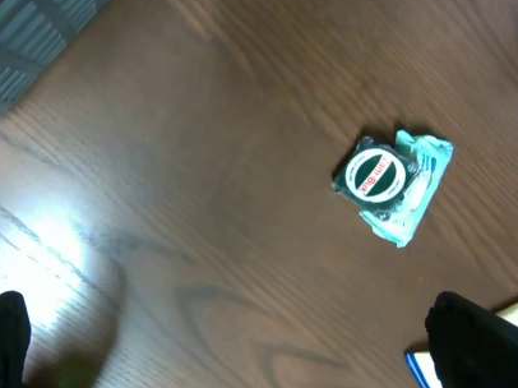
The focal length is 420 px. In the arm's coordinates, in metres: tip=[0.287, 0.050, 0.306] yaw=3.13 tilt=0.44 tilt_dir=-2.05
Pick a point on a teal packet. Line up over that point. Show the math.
Teal packet: pixel (388, 178)
Where the gripper would land: (156, 183)
Error right in the image ≈ 0.225 m
Error up in the image ≈ 0.008 m
Image right, in the arm's axes = (cos(yaw), sin(yaw)) = (cos(3.13), sin(3.13)) = (-1.000, 0.012)
Image up, in the arm's axes = (-sin(yaw), cos(yaw)) = (-0.012, -1.000)
Move = error right * image right + error up * image up = 0.225 * (-1.000, 0.012) + 0.008 * (-0.012, -1.000) = (-0.225, -0.005) m
New position = tip + move = (0.287, 0.050) + (-0.225, -0.005) = (0.062, 0.045) m
Length of the move = sqrt((-0.225)^2 + (-0.005)^2) = 0.225 m
Lined up before moving (within 0.02 m)? 0.225 >= 0.02, so no
